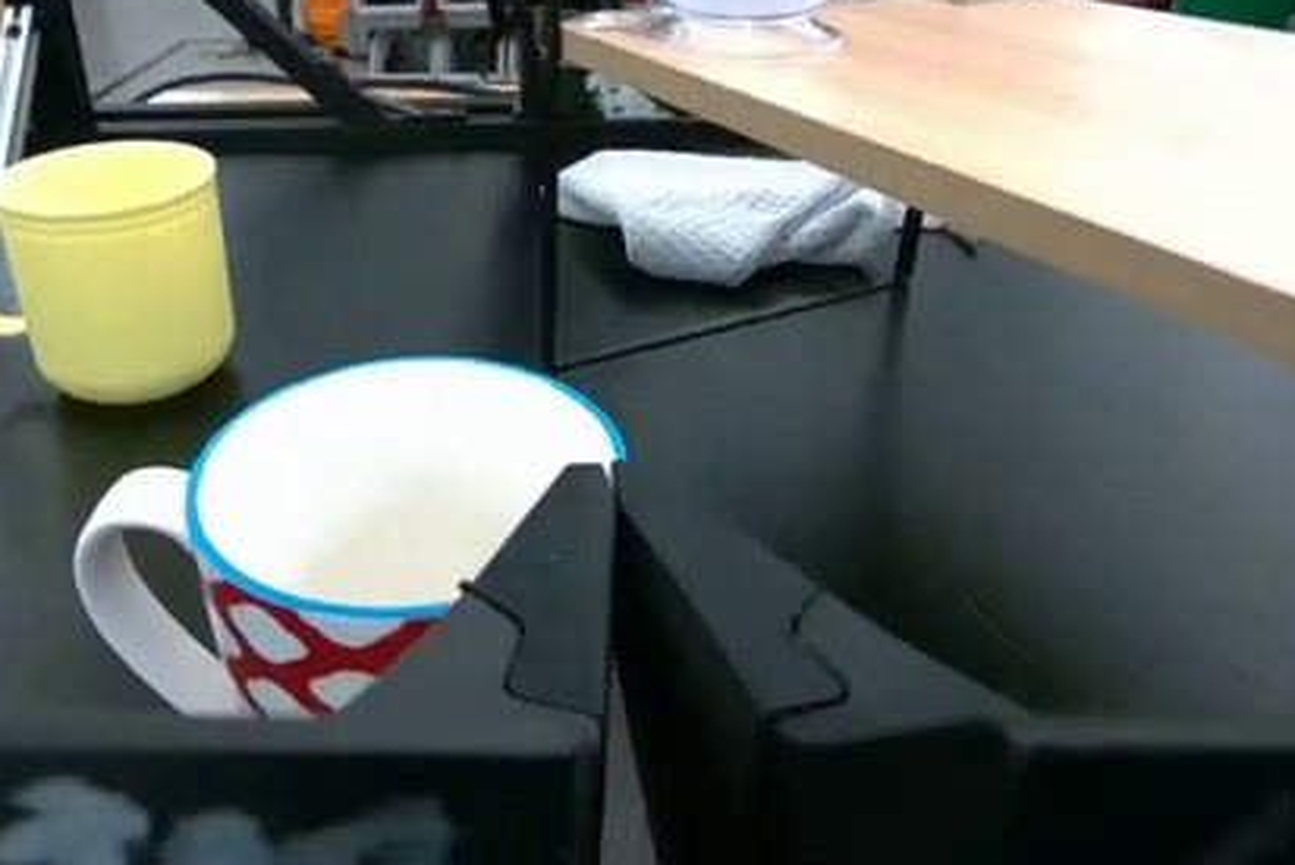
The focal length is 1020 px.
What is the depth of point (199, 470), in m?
0.198
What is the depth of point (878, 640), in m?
0.065
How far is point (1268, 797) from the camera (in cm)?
3.4
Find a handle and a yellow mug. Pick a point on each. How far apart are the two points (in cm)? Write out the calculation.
Handle: pixel (139, 507), depth ≈ 21.0 cm
Yellow mug: pixel (111, 262), depth ≈ 38.8 cm
Difference in the image plane ≈ 9.7 cm
Depth difference = 38.8 - 21.0 = 17.8 cm
Straight-line distance = √(difference in the image plane² + depth difference²) = √(9.7² + 17.8²) = 20.3 cm
